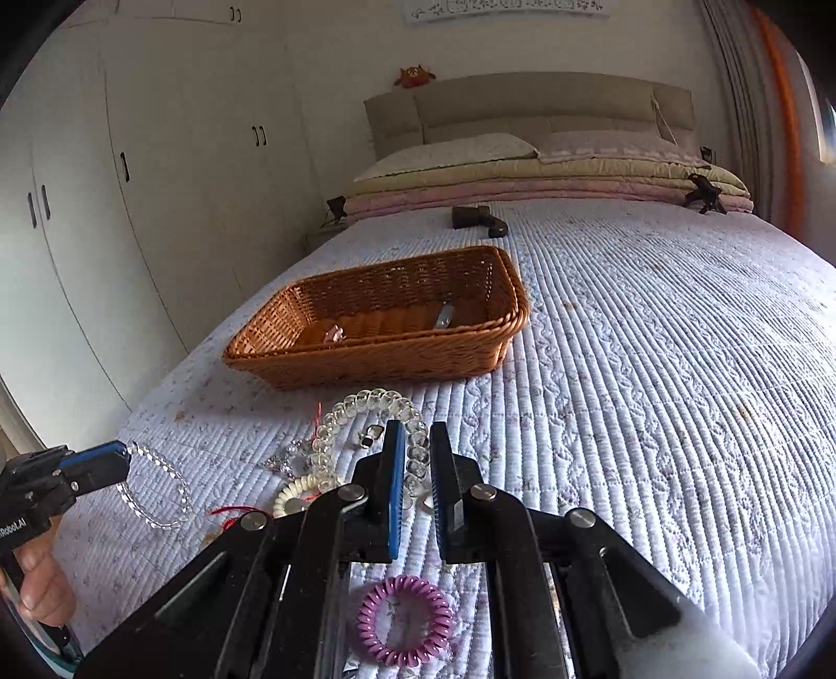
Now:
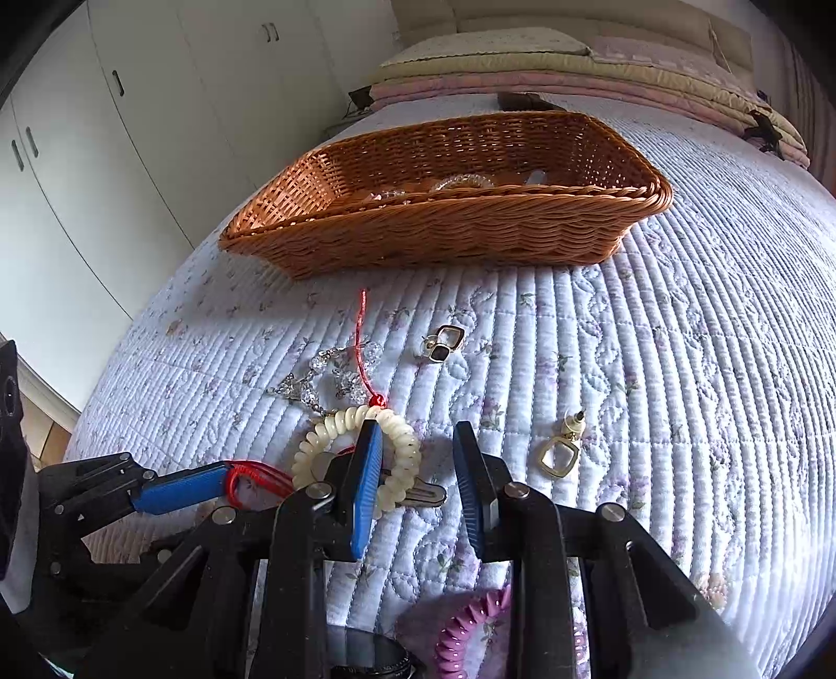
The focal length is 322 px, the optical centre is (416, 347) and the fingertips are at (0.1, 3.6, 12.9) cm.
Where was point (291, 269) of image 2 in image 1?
[273, 383]
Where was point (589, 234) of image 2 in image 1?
[469, 357]
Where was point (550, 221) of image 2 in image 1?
[438, 352]
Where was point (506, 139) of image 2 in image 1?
[434, 275]
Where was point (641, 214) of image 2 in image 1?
[500, 338]
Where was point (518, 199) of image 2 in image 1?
[412, 342]
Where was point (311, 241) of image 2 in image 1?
[287, 367]
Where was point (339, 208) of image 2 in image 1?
[305, 347]
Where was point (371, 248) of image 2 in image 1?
[326, 373]
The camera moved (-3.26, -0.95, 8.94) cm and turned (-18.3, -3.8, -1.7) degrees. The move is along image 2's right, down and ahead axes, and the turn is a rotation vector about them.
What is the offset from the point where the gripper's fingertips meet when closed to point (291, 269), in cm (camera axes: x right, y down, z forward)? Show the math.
Same point in image 1: (273, 383)
Lens distortion: small
Corrected for the turn = (273, 383) rotated by (18.3, 3.8, 1.7) degrees = (296, 275)
Shift in y = 275 - 269 = 6 px, too small to triangulate
Depth by eye: about 21.4 cm
Right of the camera: about -9.0 cm
Down from the camera: about -5.6 cm
From the fingertips = (right, down, depth) - fingertips = (-9.0, -5.6, 21.4) - (0.1, 3.6, 12.9) = (-9.1, -9.2, 8.5) cm
Between the fingers? no
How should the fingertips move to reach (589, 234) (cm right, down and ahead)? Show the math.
Same point in image 1: (469, 357)
Lens distortion: too large to triangulate
Depth by eye: about 14.3 cm
Right of the camera: about 9.0 cm
Down from the camera: about -5.9 cm
From the fingertips = (right, down, depth) - fingertips = (9.0, -5.9, 14.3) - (0.1, 3.6, 12.9) = (8.9, -9.5, 1.4) cm
Between the fingers? no
